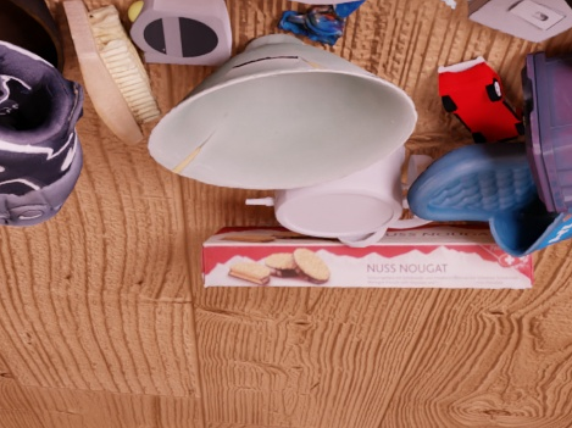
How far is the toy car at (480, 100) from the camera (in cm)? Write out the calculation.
Opposite edges: (456, 63), (497, 141)
Actual span ≈ 6.1 cm
Span in the image = √((497 - 456)² + (141 - 63)²) = 88 px
Focal length ≈ 1120 px
Depth = focal length × actual span / span in the image = 1120 × 6.1 / 88 = 77.6 cm
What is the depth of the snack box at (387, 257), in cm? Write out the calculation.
Opposite edges: (201, 255), (532, 257)
Actual span ≈ 27.9 cm
Span in the image = √((532 - 201)² + (257 - 255)²) = 331 px
Depth = focal length × actual span / span in the image = 1120 × 27.9 / 331 = 94.4 cm
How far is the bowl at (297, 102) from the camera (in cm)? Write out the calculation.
Opposite edges: (152, 129), (415, 129)
Actual span ≈ 17.1 cm
Span in the image = 415 - 152 = 263 px
Depth = focal length × actual span / span in the image = 1120 × 17.1 / 263 = 72.8 cm
